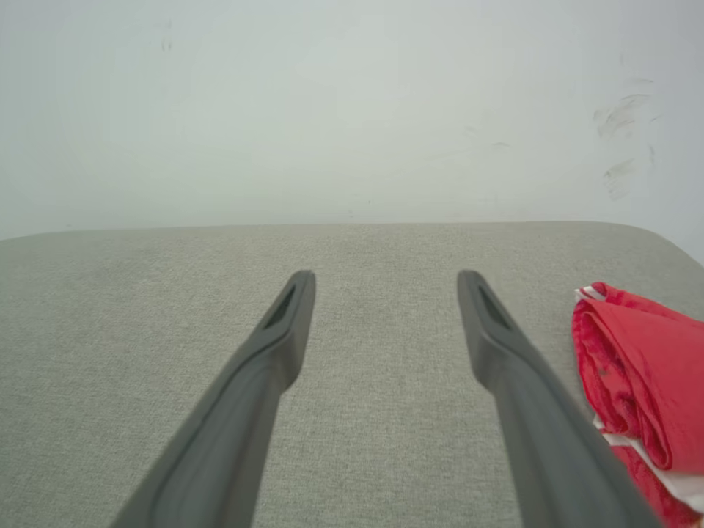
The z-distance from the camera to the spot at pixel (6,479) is 0.245 m.
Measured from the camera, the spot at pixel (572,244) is 0.410 m away.
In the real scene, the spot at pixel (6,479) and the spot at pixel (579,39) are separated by 0.776 m, point to point.
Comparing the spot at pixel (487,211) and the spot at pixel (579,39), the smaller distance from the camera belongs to the spot at pixel (579,39).
